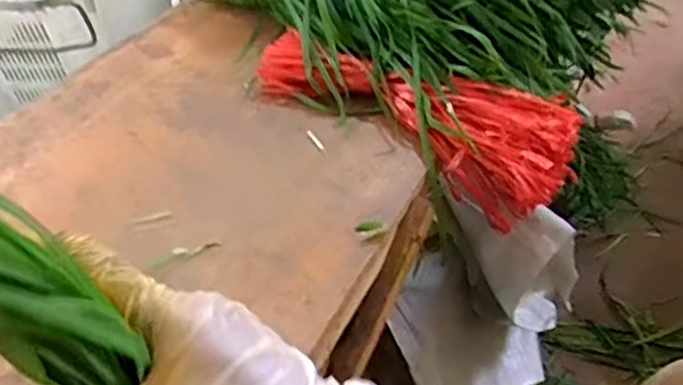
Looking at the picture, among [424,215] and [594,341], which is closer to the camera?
[424,215]

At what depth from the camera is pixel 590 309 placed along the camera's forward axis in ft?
3.137

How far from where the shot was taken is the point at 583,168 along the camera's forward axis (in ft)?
3.289

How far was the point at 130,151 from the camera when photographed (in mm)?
657

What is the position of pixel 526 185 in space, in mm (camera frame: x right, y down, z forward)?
(161, -6, 559)

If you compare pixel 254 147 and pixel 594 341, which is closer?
pixel 254 147

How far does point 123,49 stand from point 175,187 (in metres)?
0.279

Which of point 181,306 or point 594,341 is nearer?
point 181,306

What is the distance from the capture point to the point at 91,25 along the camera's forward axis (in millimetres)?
1171

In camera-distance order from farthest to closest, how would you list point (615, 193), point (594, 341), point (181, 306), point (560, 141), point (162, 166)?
1. point (615, 193)
2. point (594, 341)
3. point (162, 166)
4. point (560, 141)
5. point (181, 306)

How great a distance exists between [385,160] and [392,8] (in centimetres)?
16.2

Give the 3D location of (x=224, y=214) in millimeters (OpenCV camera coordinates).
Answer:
(-100, 19, 567)

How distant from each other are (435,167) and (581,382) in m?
0.480

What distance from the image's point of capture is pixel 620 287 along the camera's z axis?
1.059 metres

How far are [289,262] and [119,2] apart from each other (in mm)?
1010

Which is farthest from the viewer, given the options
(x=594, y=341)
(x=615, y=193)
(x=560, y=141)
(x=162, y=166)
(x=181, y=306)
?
(x=615, y=193)

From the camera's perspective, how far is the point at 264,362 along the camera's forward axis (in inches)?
9.85

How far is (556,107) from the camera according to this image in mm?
590

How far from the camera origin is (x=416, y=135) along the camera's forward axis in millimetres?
614

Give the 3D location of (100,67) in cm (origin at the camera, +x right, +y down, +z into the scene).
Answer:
(-28.0, -14.5, 77.8)

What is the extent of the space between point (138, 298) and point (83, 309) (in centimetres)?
4.0

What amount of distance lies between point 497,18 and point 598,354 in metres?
0.542

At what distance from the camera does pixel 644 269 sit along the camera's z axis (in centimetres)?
103.9
